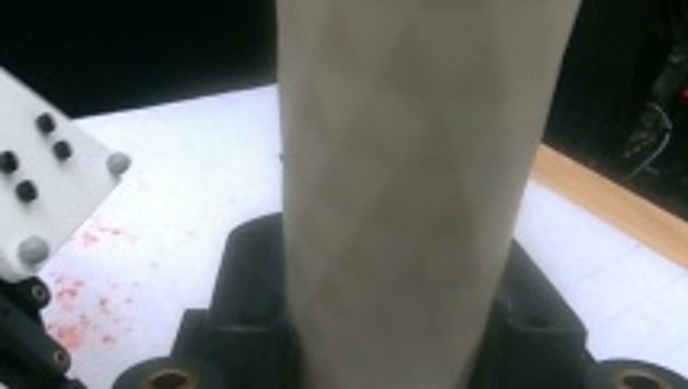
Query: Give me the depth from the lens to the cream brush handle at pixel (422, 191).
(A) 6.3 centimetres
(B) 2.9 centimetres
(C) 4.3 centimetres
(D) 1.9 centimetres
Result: A
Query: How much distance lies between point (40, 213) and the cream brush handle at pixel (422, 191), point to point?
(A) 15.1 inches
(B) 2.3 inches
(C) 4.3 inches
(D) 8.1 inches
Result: C
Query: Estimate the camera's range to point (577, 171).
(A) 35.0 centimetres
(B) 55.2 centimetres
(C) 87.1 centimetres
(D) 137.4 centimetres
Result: B
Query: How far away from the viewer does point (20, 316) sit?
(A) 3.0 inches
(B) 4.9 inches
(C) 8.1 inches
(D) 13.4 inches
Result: C
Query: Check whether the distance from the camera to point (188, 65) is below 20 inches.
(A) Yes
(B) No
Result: B
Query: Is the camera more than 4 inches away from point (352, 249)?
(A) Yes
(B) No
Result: B
